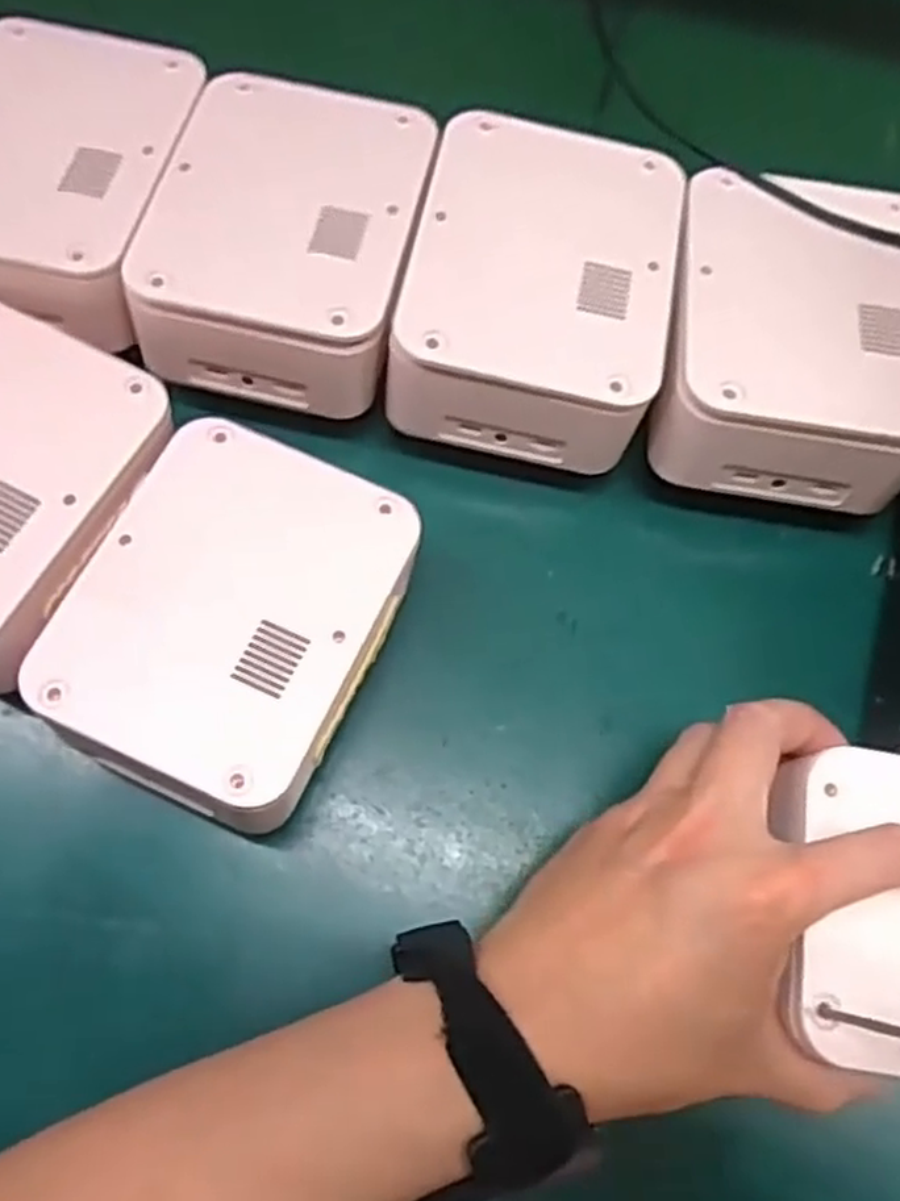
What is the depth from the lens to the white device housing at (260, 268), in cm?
37.4
